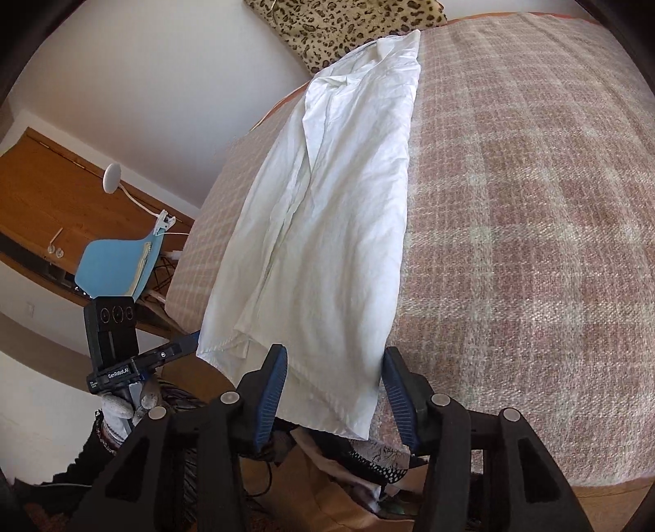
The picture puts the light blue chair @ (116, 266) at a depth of 35.3 in.
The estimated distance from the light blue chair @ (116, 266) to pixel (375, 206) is 51.6 in.
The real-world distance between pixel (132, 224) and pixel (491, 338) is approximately 70.4 in.
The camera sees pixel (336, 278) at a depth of 5.7 in.
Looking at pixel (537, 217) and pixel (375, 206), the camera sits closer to pixel (537, 217).
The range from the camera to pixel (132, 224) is 47.4 in.
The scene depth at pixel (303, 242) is 7.1 in.
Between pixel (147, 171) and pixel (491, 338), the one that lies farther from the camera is pixel (147, 171).
